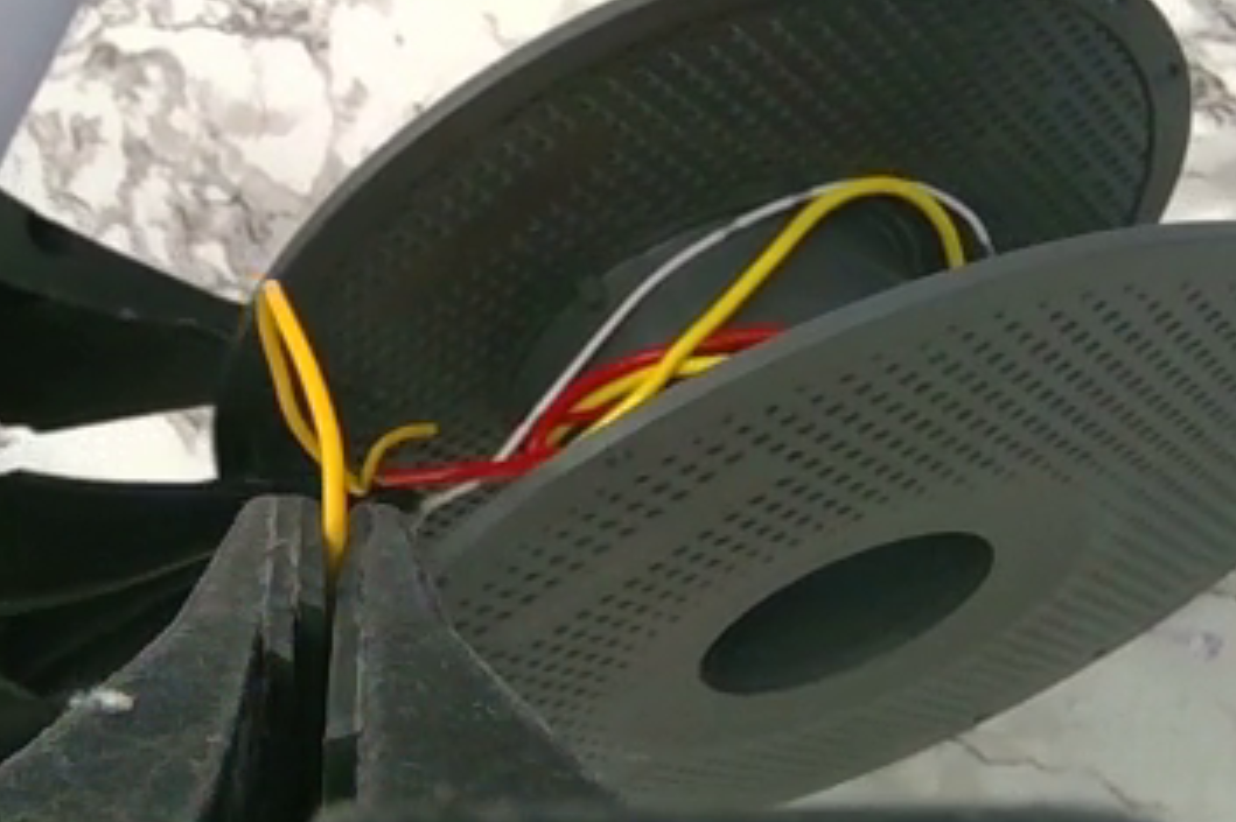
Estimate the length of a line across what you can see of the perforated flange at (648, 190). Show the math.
Real size ~ 14.7 cm
Endpoints: (302, 312), (1158, 12)
Size in pixels = sqrt((1158 - 302)**2 + (312 - 12)**2) = 907 px
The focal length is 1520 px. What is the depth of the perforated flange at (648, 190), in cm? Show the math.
Distance = focal length * real size / size in pixels = 1520 * 14.7 / 907 = 24.6 cm
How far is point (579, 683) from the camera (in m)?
0.239
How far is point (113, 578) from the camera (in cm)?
23.1
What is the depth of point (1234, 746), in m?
0.308
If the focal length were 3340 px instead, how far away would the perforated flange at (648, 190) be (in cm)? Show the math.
Distance = focal length * real size / size in pixels = 3340 * 14.7 / 907 = 54.1 cm
